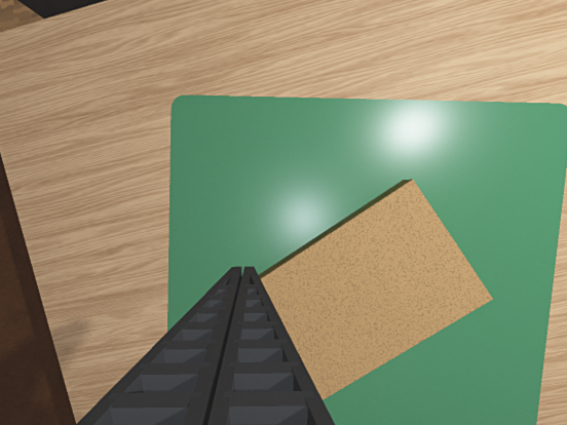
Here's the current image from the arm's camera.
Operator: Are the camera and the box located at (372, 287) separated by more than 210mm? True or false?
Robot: true
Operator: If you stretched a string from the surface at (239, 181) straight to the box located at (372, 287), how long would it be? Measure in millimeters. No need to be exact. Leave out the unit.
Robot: 186
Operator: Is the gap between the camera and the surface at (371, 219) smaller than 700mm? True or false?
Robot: true
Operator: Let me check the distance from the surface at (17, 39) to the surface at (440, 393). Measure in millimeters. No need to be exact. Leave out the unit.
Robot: 644
